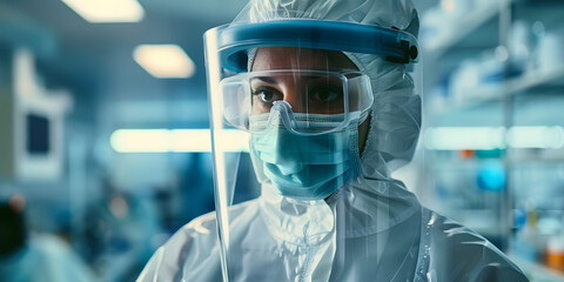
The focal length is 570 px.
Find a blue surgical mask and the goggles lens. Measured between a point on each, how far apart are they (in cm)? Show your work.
Blue surgical mask: pixel (306, 158), depth ≈ 62.1 cm
Goggles lens: pixel (296, 96), depth ≈ 60.1 cm
Gap across the image ≈ 6.5 cm
Depth gap = 62.1 − 60.1 = 2.0 cm
Total distance = √(gap across the image² + depth gap²) = √(6.5² + 2.0²) = 6.8 cm
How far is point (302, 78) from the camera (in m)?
0.596
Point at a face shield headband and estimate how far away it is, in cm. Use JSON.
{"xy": [310, 38], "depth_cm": 58.0}
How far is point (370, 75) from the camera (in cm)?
62.9
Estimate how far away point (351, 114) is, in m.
0.614
